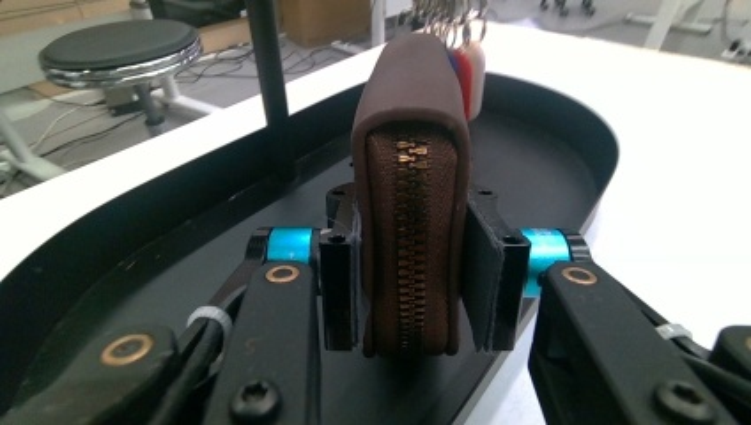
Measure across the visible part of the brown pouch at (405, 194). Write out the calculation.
True span ~ 2.3 cm
Edges: (356, 194), (466, 194)
Span in the image = 466 - 356 = 110 px
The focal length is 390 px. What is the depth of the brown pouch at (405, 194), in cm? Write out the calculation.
Distance = focal length * true span / span in the image = 390 * 2.3 / 110 = 8.2 cm
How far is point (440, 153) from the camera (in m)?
0.076
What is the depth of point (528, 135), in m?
0.242
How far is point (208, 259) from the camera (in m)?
0.174
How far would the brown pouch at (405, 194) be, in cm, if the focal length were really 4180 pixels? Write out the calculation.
Distance = focal length * true span / span in the image = 4180 * 2.3 / 110 = 87.4 cm
